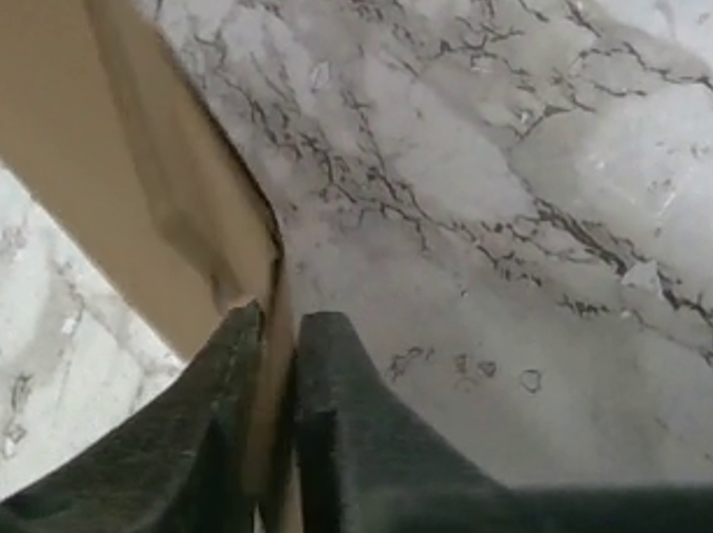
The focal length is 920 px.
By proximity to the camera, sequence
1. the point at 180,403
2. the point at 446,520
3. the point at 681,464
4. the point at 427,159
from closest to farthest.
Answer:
the point at 446,520 → the point at 180,403 → the point at 681,464 → the point at 427,159

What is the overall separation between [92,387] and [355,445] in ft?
0.764

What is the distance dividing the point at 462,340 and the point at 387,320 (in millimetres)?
23

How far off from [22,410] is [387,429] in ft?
0.837

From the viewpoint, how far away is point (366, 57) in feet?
0.935

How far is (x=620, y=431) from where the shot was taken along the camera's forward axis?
0.217 metres

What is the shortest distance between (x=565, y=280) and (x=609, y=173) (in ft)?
0.098

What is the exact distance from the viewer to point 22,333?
1.079 ft

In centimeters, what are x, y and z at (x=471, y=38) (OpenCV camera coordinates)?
(3.4, -6.7, 26.8)

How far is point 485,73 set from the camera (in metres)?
0.262

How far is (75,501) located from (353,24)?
0.785 ft

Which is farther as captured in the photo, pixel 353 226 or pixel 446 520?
pixel 353 226

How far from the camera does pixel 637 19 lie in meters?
0.243

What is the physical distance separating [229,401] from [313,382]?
0.037 ft

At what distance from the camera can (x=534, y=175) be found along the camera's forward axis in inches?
9.69

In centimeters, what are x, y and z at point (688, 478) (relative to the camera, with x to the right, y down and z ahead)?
(7.3, 4.7, 20.8)

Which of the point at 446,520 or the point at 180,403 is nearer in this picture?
the point at 446,520

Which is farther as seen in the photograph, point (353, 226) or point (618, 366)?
point (353, 226)

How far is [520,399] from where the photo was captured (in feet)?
0.759

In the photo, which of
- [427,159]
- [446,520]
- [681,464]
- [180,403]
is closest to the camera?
[446,520]

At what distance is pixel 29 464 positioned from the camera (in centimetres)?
30.9

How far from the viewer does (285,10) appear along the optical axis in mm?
308

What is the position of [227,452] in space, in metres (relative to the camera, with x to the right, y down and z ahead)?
(-0.013, 0.018, 0.092)
